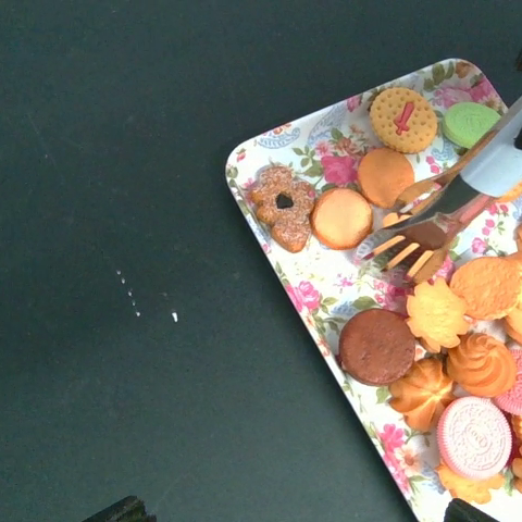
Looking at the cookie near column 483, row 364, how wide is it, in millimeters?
About 37 millimeters, judging by the image.
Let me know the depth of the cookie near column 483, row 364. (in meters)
It's about 0.273 meters away.
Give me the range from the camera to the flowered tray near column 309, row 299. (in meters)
Depth: 0.287 meters.
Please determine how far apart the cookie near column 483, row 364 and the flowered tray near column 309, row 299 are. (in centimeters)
10.8 centimeters
